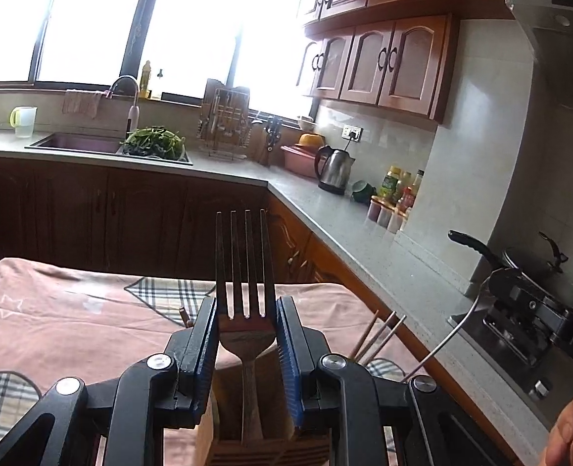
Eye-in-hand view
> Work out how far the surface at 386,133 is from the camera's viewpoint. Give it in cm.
approximately 150 cm
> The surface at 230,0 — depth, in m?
approximately 1.59 m
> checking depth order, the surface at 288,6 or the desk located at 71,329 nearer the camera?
the desk located at 71,329
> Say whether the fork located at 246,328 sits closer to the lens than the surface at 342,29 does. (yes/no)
yes
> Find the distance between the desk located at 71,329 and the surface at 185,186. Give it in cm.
approximately 97 cm
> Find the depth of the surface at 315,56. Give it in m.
approximately 1.60 m
